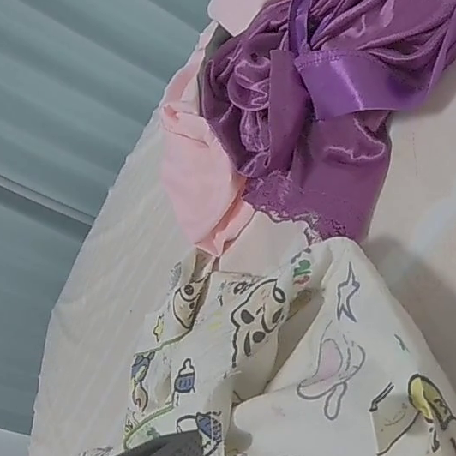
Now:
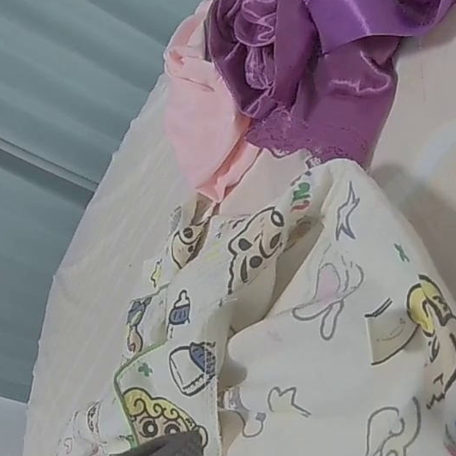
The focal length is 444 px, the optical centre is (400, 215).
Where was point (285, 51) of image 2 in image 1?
[280, 118]
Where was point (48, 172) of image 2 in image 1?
[47, 208]
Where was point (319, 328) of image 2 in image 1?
[323, 408]
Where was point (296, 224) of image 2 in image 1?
[297, 295]
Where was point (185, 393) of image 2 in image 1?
out of view
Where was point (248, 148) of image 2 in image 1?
[245, 207]
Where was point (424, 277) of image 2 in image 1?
[424, 375]
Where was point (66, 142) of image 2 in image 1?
[64, 178]
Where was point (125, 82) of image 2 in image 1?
[123, 116]
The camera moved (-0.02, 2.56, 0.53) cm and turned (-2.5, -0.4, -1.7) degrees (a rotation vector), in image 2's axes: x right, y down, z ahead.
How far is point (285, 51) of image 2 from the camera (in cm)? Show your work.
In image 1: (280, 118)
Lens distortion: too large to triangulate
Depth ≈ 24.2 cm
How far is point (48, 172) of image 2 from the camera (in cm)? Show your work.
In image 1: (47, 208)
Lens distortion: too large to triangulate
Depth ≈ 136.1 cm
